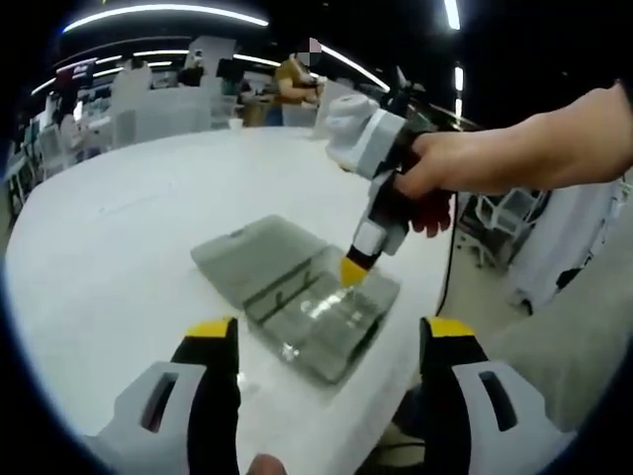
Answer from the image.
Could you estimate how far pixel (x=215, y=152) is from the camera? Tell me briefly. Depth: 63.6 cm.
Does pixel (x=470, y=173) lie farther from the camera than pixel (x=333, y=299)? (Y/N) N
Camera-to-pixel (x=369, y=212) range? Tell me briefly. Approximately 17.7 cm.
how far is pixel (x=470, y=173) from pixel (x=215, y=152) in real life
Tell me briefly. Roughly 75.2 cm.
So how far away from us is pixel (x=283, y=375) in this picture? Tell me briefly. 17.5 cm from the camera.
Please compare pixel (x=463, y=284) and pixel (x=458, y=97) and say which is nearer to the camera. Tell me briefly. Going with pixel (x=463, y=284).
